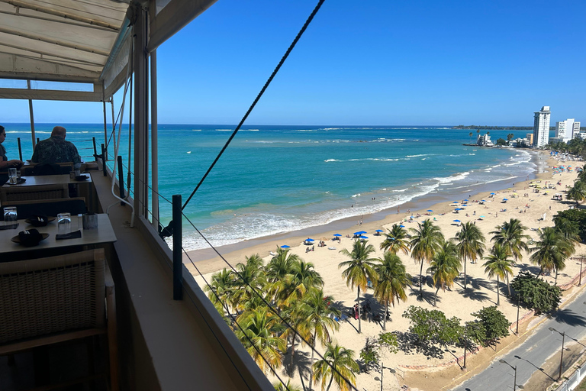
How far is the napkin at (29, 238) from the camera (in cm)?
191.0
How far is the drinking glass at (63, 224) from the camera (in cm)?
210.0
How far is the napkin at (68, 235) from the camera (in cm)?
205.9
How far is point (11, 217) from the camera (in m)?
2.363
